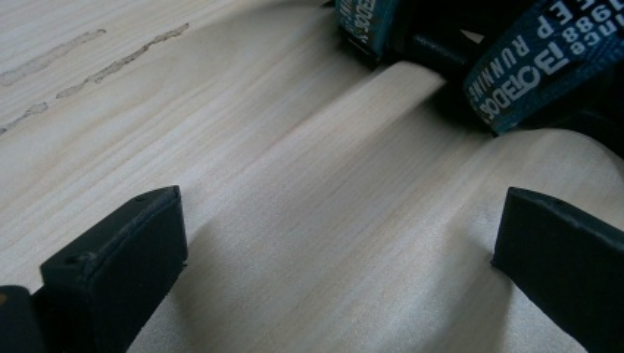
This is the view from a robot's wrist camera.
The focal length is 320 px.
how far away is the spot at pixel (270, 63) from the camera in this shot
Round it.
Approx. 0.14 metres.

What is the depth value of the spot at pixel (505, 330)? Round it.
Approx. 0.09 metres.

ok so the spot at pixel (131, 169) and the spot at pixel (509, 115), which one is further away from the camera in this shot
The spot at pixel (131, 169).

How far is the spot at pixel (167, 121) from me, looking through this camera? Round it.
Approx. 0.12 metres.

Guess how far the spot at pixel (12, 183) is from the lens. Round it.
Approx. 0.11 metres.

